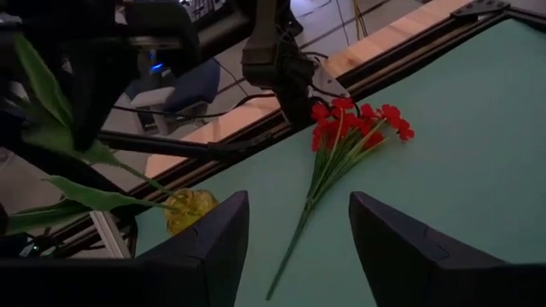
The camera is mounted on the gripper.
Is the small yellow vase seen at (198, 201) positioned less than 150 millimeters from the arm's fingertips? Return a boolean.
false

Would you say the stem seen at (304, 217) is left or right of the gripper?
right

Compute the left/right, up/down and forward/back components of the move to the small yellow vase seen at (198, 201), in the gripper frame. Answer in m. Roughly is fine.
0.11 meters left / 0.12 meters down / 0.21 meters forward

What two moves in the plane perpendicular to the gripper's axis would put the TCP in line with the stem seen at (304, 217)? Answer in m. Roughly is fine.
0.03 meters right / 0.15 meters down

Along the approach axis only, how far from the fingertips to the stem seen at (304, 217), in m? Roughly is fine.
0.21 meters

